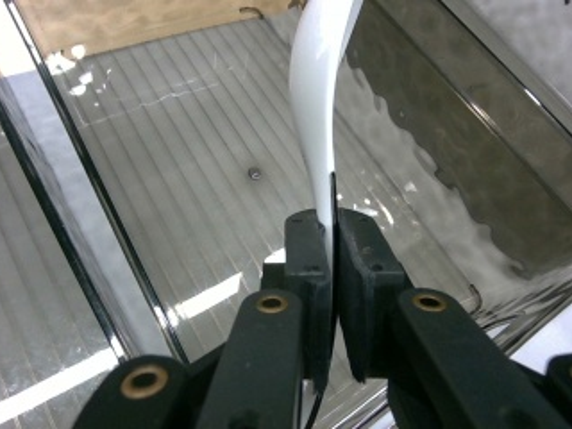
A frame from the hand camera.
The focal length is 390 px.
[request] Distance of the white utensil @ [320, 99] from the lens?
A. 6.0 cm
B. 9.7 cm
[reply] B
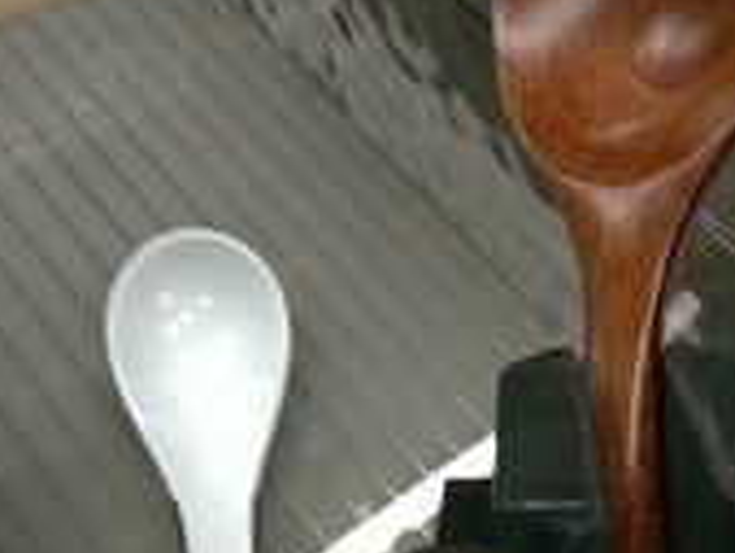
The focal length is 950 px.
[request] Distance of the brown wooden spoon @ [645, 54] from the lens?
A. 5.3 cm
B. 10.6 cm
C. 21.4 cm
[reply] B
